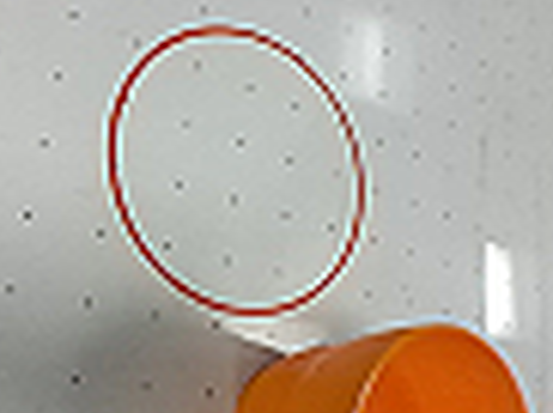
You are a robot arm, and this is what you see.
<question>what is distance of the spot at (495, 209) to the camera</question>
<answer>12.6 inches or so.</answer>
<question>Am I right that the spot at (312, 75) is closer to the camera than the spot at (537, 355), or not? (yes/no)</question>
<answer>yes</answer>
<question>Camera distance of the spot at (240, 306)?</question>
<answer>About 8.6 inches.</answer>
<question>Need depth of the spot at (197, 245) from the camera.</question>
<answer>I'd estimate 8.4 inches.</answer>
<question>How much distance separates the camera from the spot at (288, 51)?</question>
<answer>Somewhere near 10.1 inches.</answer>
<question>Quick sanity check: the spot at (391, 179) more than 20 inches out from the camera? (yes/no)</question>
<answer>no</answer>
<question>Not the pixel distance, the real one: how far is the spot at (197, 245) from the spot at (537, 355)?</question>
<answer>About 8.5 inches apart.</answer>
